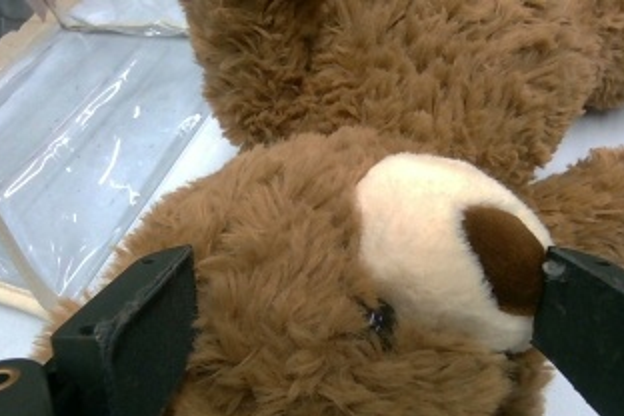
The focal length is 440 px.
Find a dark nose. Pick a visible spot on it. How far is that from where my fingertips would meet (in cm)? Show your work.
Where the fingertips would meet: pixel (365, 268), depth ≈ 11.4 cm
Dark nose: pixel (507, 253), depth ≈ 8.7 cm
Forward = object depth - fingertip depth = 8.7 - 11.4 = -2.7 cm
Right of the fingertips ≈ 2.6 cm
Down from the fingertips ≈ -0.5 cm
Total distance = sqrt(forward^2 + right^2 + down^2) = sqrt((-2.7)^2 + 2.6^2 + (-0.5)^2) = 3.8 cm
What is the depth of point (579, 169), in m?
0.178
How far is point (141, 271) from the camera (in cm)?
7.8
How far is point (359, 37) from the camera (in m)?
0.157
